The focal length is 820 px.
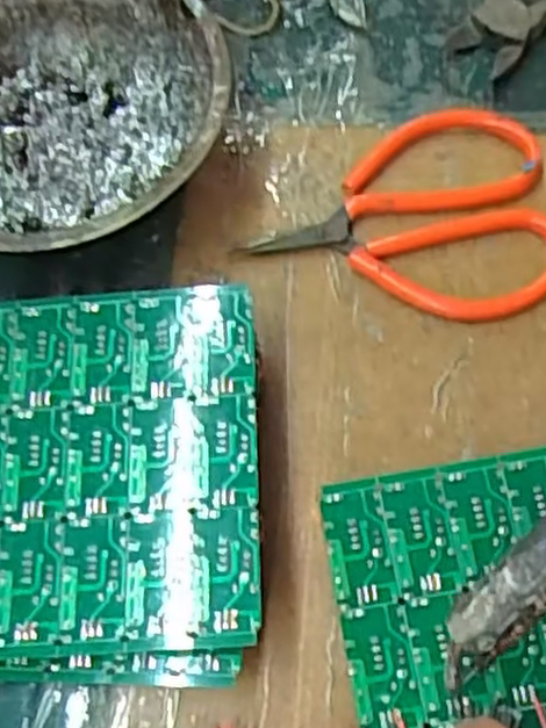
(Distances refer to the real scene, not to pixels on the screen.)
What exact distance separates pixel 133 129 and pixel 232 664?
21.0 cm

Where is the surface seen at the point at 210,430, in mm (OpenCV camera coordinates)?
(-19, 21, 252)

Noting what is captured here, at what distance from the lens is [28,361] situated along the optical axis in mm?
270

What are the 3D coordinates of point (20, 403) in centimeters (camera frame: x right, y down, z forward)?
(-8.0, 1.3, 26.4)

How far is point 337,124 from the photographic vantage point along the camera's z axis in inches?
13.05

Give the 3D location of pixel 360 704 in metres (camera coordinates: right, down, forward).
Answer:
(0.025, 0.098, 0.226)

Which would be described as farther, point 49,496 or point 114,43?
point 114,43

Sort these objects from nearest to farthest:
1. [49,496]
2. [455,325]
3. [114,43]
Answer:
[49,496] < [455,325] < [114,43]

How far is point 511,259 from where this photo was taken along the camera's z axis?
0.987ft

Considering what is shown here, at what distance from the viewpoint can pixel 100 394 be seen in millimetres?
262

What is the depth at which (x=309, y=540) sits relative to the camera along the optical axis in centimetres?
26.2

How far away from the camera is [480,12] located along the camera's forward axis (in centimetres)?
33.8

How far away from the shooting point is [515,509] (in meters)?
0.25

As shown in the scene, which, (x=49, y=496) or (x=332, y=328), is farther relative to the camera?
(x=332, y=328)

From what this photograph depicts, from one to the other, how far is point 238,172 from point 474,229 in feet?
0.30

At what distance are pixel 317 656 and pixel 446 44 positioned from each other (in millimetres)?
246

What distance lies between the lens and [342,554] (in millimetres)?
245

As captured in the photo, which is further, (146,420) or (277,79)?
(277,79)

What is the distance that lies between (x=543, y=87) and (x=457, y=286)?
0.324 feet

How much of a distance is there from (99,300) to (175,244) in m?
0.05

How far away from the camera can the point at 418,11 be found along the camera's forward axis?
1.162 ft

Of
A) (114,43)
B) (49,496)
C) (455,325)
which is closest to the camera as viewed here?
(49,496)

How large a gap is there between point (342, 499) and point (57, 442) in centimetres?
9.0
